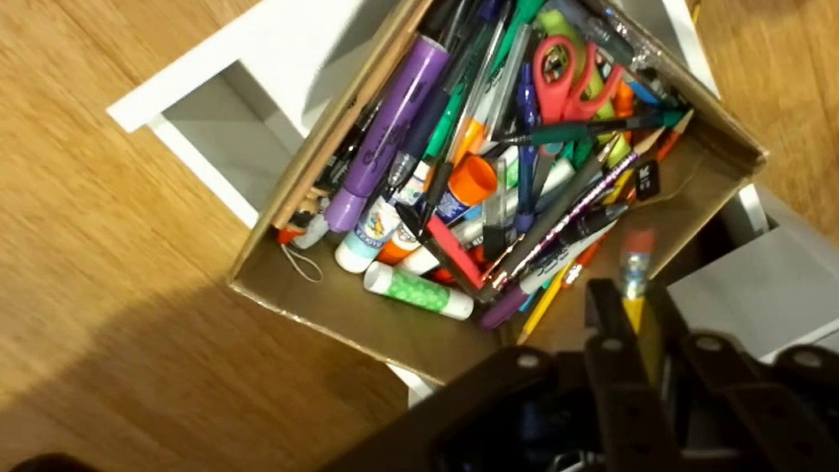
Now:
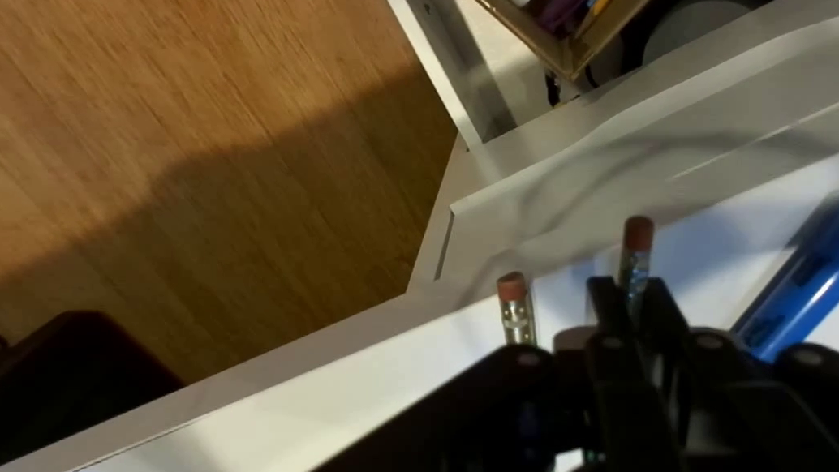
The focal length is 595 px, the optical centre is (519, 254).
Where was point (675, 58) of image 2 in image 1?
hidden
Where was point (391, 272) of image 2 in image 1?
[350, 374]
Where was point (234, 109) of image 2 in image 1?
[168, 259]
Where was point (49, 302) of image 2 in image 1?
[2, 453]
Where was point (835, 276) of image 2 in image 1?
out of view
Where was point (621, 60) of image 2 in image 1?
hidden
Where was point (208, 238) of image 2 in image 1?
[160, 373]
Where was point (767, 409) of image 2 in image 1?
on the gripper
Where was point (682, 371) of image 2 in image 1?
on the gripper
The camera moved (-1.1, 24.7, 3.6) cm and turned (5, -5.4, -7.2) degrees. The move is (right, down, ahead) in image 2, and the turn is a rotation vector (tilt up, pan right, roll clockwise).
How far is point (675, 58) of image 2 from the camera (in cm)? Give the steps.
Same point in image 1: hidden, so can't triangulate
Estimated depth ≈ 40.2 cm
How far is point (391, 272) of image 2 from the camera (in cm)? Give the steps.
Same point in image 1: (350, 374)
Lens distortion: small
Without the rotation = (350, 374) rotated by (-5, 5.4, 7.2) degrees = (390, 407)
Shift in y = 407 − 272 = 135 px
Pixels from centre = 407 − 254 = 153 px
Depth = (focal length × move down − pixels from centre × move ahead) ÷ shift = (595 × 24.7 − 153 × 3.6) ÷ 135 = (14696.5 − 550.8) ÷ 135 = 14145.7 ÷ 135 = 104.8 cm
